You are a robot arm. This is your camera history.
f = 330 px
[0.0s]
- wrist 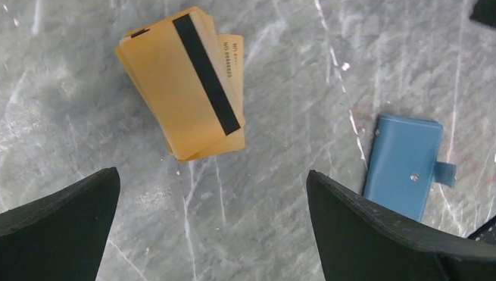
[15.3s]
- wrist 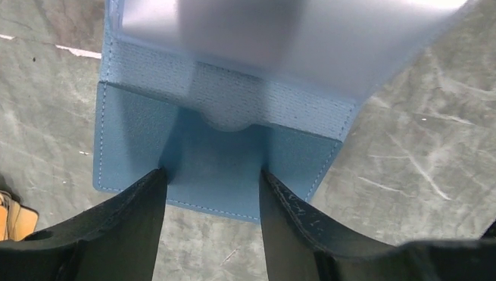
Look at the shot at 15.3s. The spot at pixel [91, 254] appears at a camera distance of 63 millimetres.
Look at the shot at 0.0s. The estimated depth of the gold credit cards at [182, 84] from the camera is 215 millimetres.
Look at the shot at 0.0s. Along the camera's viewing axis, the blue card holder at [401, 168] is 310 millimetres out.
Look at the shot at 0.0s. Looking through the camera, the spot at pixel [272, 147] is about 267 millimetres away.
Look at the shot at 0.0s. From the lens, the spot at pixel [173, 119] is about 217 millimetres away.
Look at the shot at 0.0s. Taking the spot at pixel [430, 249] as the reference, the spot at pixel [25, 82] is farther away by 119 millimetres.
